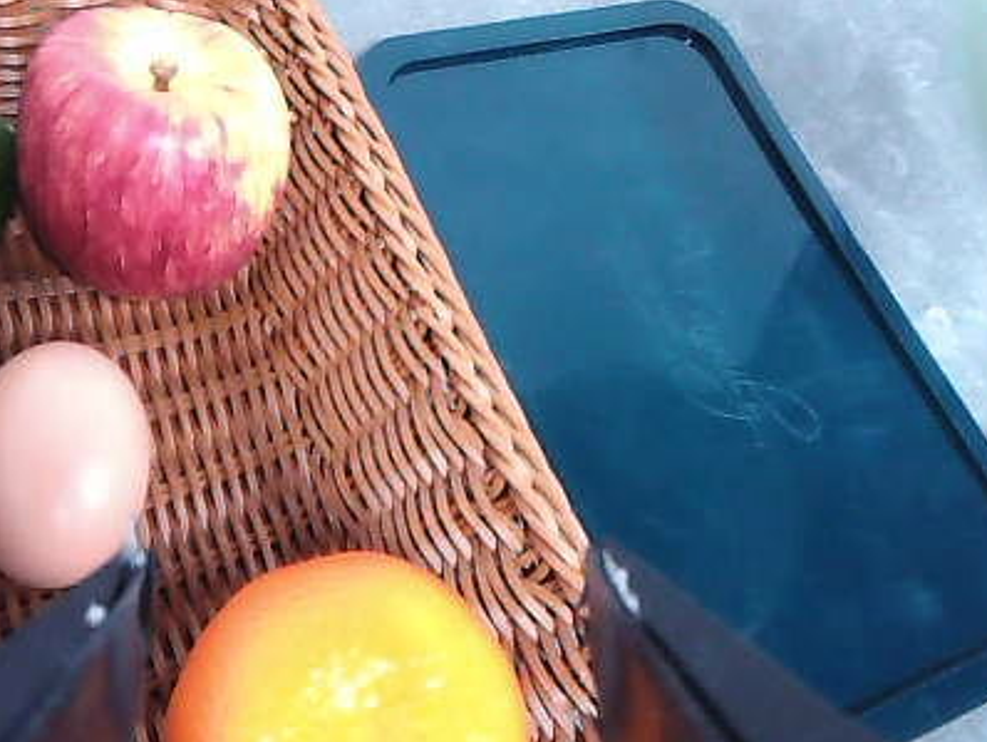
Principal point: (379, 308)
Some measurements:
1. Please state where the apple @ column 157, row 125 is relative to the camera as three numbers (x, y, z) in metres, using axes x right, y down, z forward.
(-0.053, -0.044, 0.271)
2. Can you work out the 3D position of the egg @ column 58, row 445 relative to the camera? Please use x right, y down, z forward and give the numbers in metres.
(-0.073, 0.031, 0.256)
